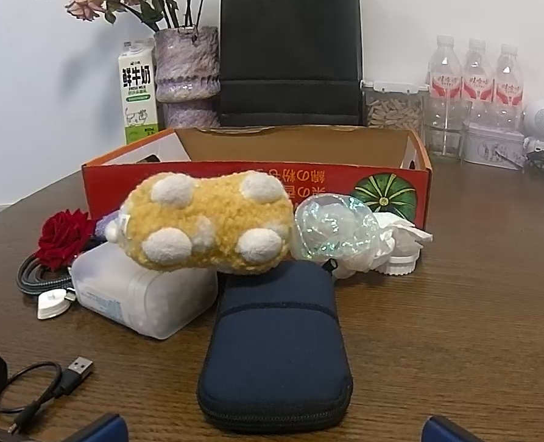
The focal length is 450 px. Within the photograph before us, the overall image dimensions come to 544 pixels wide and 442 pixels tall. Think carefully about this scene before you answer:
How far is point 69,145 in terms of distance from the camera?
1.087m

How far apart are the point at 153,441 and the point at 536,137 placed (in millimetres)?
835

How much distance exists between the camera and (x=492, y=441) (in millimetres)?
178

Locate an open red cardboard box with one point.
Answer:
(194, 167)

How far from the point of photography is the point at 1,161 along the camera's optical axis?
3.813 feet

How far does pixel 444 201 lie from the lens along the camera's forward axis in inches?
20.53

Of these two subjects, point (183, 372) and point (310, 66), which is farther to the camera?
point (310, 66)

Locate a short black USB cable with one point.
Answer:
[67, 380]

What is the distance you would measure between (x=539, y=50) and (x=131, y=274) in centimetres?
86.1

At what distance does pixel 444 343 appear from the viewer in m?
0.255

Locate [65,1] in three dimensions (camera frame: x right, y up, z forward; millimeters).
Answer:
(-502, 574, 957)

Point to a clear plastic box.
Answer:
[141, 291]

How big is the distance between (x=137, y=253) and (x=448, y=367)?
184 mm

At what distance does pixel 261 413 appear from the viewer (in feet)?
0.608

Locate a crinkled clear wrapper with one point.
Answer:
(332, 234)

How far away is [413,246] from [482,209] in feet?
0.714

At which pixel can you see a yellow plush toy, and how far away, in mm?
[209, 222], 245 mm

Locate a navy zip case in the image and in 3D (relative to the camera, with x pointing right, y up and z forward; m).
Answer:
(275, 347), at (0.002, -0.062, 0.217)

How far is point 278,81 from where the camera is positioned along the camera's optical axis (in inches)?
31.56

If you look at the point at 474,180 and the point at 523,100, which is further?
the point at 523,100

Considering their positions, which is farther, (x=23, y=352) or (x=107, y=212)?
(x=107, y=212)

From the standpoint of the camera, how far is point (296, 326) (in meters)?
0.232

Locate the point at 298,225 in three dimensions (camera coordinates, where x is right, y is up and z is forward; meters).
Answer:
(0.018, -0.003, 0.315)
